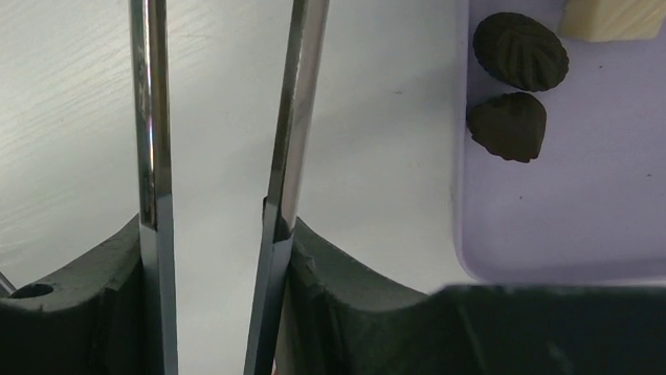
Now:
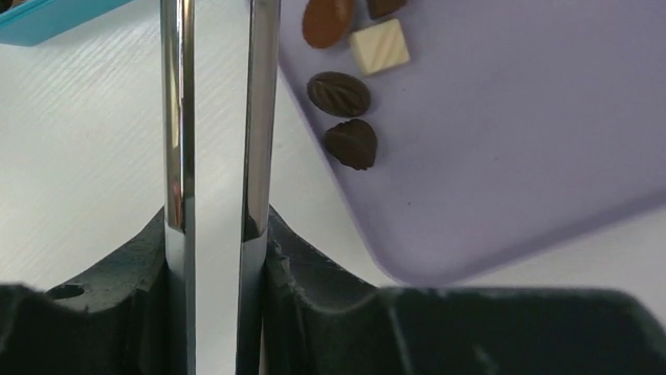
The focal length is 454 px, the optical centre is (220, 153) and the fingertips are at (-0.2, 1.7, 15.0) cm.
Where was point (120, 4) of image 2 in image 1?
out of view
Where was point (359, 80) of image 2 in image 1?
[563, 46]
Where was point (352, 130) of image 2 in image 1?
[518, 109]
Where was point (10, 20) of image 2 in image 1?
out of view
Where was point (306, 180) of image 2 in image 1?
[419, 150]
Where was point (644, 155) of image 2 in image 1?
out of view
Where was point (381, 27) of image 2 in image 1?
out of view
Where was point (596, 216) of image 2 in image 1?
out of view
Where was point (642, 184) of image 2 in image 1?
out of view
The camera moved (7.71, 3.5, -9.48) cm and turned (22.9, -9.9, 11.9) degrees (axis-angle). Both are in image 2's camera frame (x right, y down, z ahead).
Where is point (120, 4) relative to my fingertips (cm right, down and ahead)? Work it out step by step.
In image 1: out of view, so can't triangulate
Depth by eye ≈ 27.6 cm
Right of the camera = (x − centre x) × depth ÷ focal length = (120 − 220) × 27.6 ÷ 454 = -6.1 cm
Down from the camera = (y − centre y) × depth ÷ focal length = (4 − 153) × 27.6 ÷ 454 = -9.1 cm
From the fingertips = (right, down, depth) − fingertips = (-6.1, -9.1, 27.6) − (-0.2, 1.7, 15.0) = (-5.9, -10.8, 12.6) cm
Between the fingers? no
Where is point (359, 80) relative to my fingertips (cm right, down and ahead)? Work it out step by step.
In image 1: (563, 46)
Lens distortion: small
Without the rotation = (563, 46) rotated by (-22.9, 9.9, -11.9) degrees = (669, 142)
Shift in x = 669 − 359 = 310 px
Pixels from centre = 669 − 220 = 449 px
Depth = (focal length × move right − pixels from centre × move ahead) ÷ shift = (454 × 7.71 − 449 × (-9.48)) ÷ 310 = (3500.34 − (-4256.52)) ÷ 310 = 7756.86 ÷ 310 = 25.0 cm
Right of the camera = (x − centre x) × depth ÷ focal length = (359 − 220) × 25.0 ÷ 454 = 7.7 cm
Down from the camera = (y − centre y) × depth ÷ focal length = (80 − 153) × 25.0 ÷ 454 = -4.0 cm
From the fingertips = (right, down, depth) − fingertips = (7.7, -4.0, 25.0) − (-0.2, 1.7, 15.0) = (7.9, -5.7, 10.0) cm
Between the fingers? no
